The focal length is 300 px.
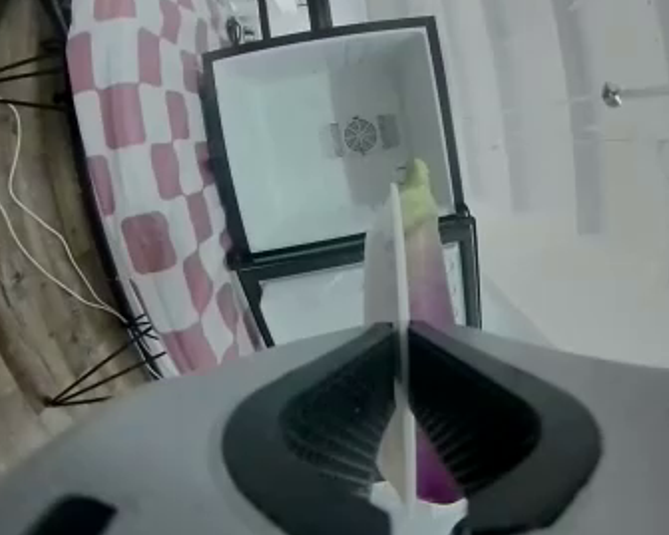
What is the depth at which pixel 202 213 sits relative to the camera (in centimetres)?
52.9

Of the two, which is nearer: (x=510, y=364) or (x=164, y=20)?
(x=510, y=364)

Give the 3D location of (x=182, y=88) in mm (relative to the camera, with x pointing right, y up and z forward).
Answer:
(-294, 307, 468)

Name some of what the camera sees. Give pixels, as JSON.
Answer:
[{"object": "eggplant", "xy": [435, 281]}, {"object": "plate", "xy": [393, 273]}]

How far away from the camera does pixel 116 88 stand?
1.075 feet

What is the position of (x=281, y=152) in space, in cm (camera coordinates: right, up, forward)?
(-14.4, 29.3, 74.5)

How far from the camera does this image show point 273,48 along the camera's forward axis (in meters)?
0.470

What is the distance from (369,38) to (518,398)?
2.022 feet

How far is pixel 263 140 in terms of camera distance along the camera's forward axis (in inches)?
28.80

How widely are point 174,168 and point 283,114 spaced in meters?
0.368

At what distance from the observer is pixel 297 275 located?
1.915ft

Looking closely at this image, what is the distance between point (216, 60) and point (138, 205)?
32.6 centimetres

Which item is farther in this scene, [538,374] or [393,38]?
[393,38]

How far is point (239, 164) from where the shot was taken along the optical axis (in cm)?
60.5

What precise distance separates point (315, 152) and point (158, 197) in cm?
43.9

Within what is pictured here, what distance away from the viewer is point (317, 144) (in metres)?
0.734

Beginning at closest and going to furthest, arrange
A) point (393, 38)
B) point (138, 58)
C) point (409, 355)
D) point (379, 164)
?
point (409, 355) → point (138, 58) → point (393, 38) → point (379, 164)

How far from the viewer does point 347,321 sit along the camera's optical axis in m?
0.617
